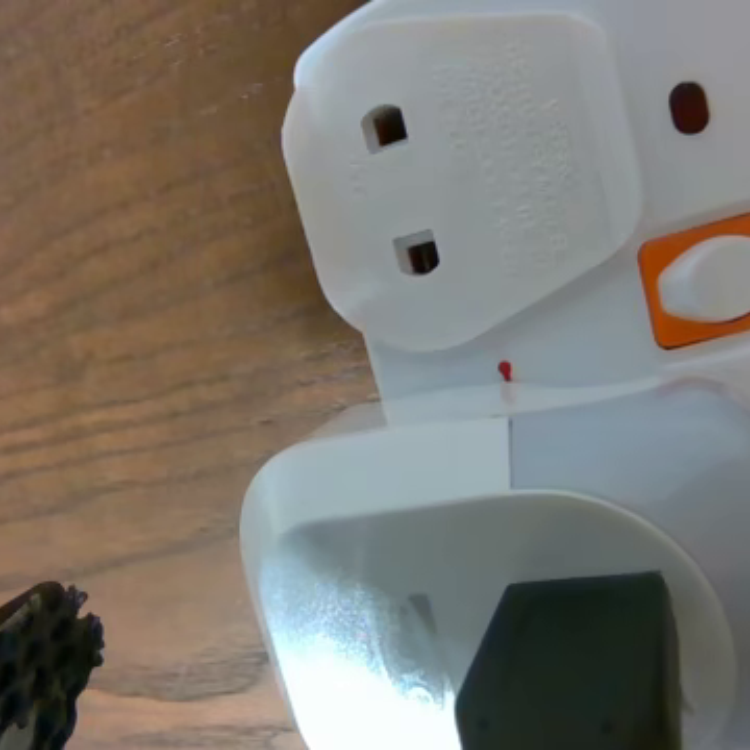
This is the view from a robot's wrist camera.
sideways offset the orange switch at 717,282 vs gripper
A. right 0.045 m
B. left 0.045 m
A.

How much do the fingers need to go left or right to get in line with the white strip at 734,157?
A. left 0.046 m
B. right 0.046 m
B.

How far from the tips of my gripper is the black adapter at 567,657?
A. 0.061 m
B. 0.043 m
B.

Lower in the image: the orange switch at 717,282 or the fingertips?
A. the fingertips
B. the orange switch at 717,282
A.

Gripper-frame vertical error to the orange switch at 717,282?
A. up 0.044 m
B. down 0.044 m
A.

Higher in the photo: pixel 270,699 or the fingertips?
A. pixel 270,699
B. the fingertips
B.

